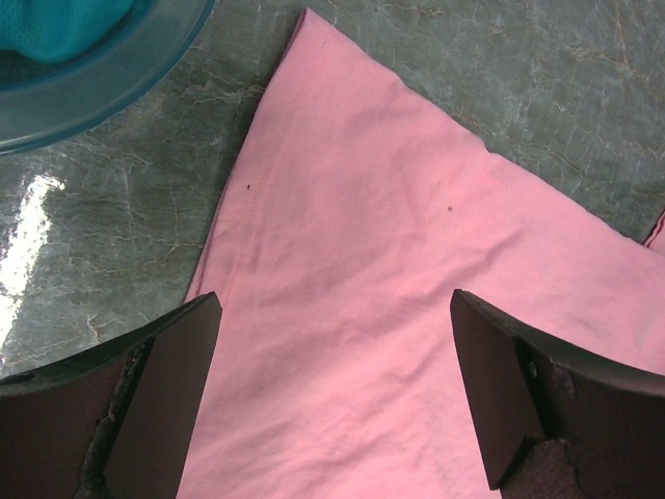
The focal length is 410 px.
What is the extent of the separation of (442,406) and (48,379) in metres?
0.267

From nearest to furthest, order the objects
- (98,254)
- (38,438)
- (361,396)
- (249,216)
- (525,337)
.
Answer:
(38,438) → (525,337) → (98,254) → (249,216) → (361,396)

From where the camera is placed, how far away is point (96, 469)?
7.5 centimetres

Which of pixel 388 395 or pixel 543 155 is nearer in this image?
pixel 388 395

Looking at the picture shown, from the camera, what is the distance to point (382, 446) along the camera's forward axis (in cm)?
27.0

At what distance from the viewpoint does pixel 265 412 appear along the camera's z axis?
22.6 cm

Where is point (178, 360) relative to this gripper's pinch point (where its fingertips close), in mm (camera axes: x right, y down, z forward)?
(-43, 12, -37)

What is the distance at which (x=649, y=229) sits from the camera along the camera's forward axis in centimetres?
39.3

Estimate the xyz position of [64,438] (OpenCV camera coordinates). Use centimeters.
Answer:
(-4.5, 3.1, 6.7)

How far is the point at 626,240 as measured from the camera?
36.8 centimetres

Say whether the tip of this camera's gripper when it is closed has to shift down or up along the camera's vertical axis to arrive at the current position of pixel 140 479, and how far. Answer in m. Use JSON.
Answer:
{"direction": "down", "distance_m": 0.033}

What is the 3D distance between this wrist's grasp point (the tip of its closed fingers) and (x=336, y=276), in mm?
82

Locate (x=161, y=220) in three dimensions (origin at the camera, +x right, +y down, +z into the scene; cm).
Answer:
(-8.1, -1.4, 18.5)

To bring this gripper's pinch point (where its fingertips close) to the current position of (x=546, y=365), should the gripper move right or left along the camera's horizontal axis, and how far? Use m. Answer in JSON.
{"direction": "right", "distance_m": 0.044}

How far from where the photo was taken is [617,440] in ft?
0.199

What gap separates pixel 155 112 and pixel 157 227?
5.0cm

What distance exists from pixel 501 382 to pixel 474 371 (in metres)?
0.022

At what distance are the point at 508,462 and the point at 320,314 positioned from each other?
0.142m

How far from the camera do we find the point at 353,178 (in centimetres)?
22.4

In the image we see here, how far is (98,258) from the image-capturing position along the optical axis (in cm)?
17.6

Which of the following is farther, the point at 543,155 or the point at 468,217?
the point at 543,155

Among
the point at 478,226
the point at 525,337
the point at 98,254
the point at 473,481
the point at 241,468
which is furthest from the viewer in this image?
the point at 473,481

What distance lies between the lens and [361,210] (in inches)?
9.07

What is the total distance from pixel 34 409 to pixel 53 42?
0.371 ft

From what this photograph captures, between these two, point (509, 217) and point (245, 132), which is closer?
point (245, 132)

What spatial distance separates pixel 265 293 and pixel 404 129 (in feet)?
0.397

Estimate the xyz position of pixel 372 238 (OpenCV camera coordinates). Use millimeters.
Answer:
(20, -7, 237)
